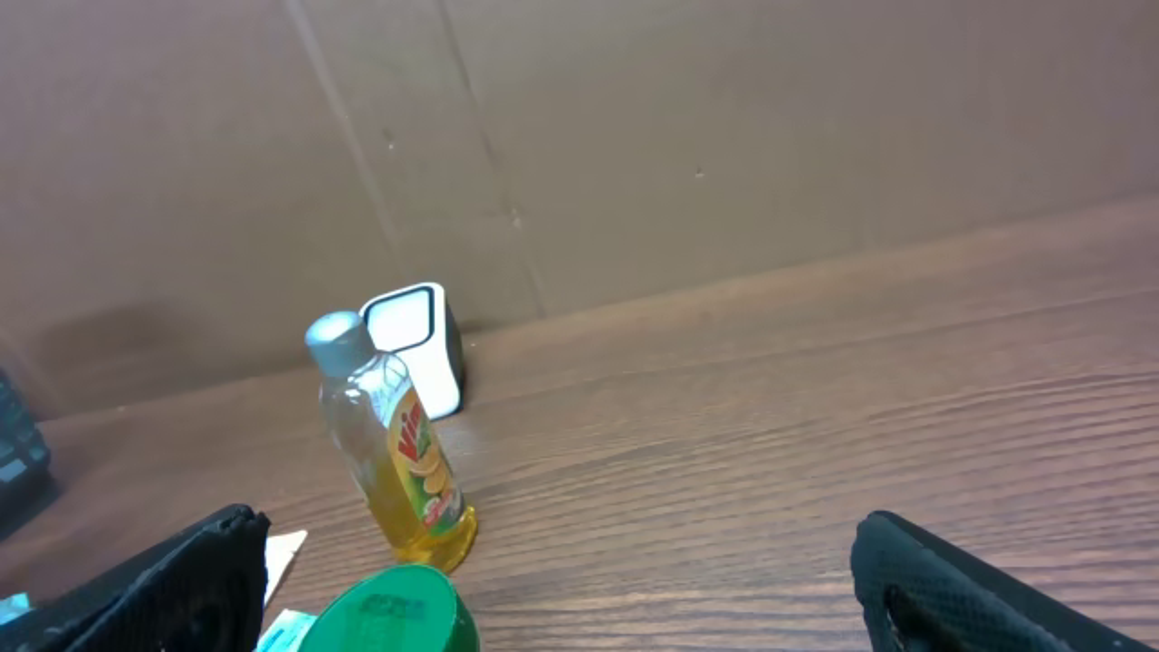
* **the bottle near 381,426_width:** 0.049 m
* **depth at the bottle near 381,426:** 0.315 m
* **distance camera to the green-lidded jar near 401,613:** 0.227 m
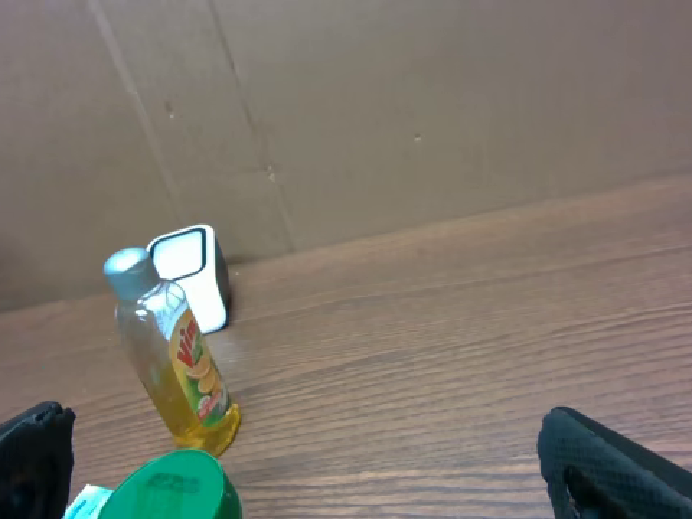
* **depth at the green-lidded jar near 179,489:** 0.226 m
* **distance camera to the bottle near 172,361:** 0.319 m
